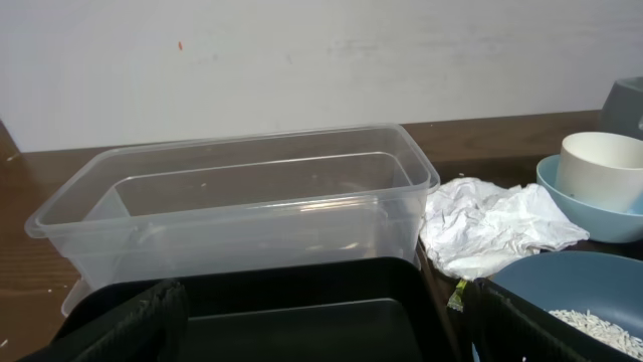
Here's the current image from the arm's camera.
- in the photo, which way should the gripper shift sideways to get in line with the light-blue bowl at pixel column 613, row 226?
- right
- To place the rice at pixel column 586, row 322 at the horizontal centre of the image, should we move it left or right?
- left
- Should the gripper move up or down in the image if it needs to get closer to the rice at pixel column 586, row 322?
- down
